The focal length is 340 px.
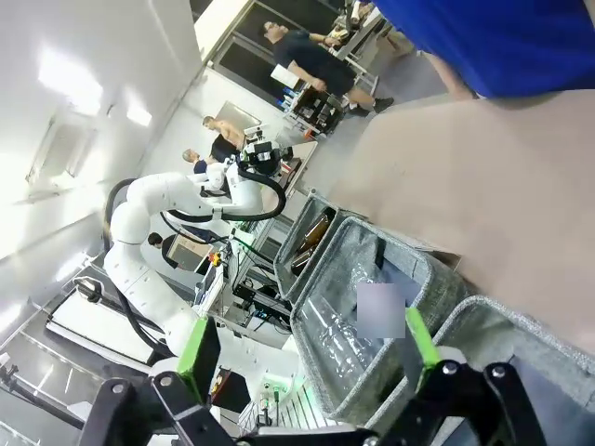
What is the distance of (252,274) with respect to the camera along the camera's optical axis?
233.5 cm

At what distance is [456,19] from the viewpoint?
36.2 centimetres

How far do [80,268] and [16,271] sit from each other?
5.969 ft

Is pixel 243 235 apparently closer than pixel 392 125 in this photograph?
No

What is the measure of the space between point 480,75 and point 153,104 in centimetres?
474.0

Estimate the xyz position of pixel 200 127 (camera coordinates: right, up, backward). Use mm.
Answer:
(-1621, 1697, -5254)

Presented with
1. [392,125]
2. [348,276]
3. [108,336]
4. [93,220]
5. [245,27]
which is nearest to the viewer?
[348,276]

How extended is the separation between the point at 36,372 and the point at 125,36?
3299 millimetres

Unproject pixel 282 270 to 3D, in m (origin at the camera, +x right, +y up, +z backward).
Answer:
(-0.041, -0.105, -0.864)

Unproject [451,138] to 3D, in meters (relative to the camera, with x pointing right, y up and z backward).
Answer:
(0.288, 0.171, -0.573)

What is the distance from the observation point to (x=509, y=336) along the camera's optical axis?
273mm

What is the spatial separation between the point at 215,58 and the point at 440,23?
17.959 ft

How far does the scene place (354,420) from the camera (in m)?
0.35

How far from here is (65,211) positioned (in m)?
3.05

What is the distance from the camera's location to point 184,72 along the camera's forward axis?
15.748ft

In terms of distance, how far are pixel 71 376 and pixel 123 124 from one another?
9.612 feet

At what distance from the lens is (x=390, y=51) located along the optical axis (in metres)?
3.70

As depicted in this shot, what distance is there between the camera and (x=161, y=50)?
339.3 cm

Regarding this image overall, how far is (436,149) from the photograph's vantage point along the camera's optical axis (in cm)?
60.3

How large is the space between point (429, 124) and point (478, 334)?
1.688 ft

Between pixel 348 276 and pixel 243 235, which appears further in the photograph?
pixel 243 235

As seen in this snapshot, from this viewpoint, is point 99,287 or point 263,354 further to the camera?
point 99,287

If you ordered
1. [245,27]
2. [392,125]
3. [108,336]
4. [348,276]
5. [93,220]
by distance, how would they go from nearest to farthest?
[348,276] < [392,125] < [108,336] < [93,220] < [245,27]
